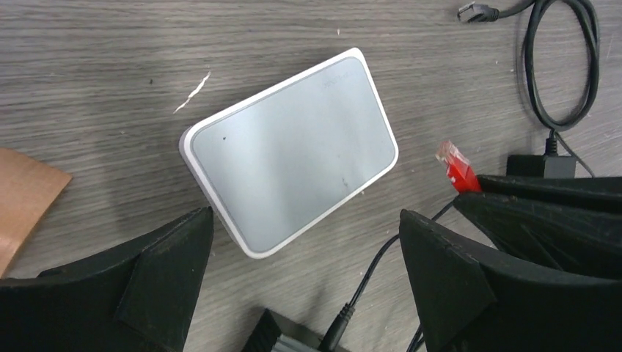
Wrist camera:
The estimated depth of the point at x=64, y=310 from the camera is 6 cm.
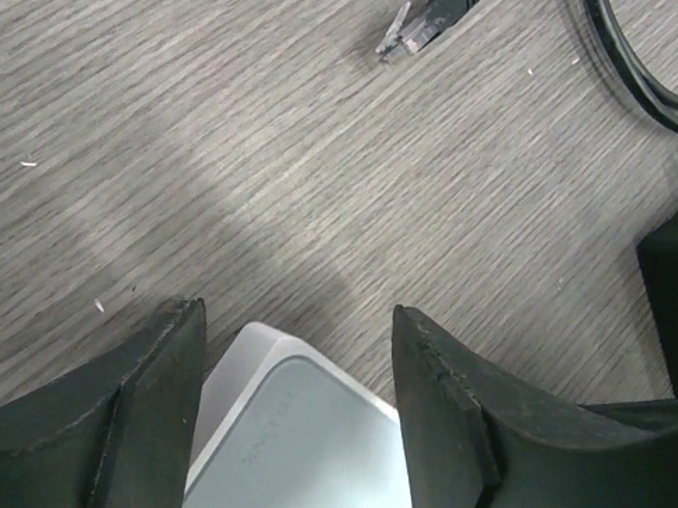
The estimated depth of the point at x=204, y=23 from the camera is 15 cm.
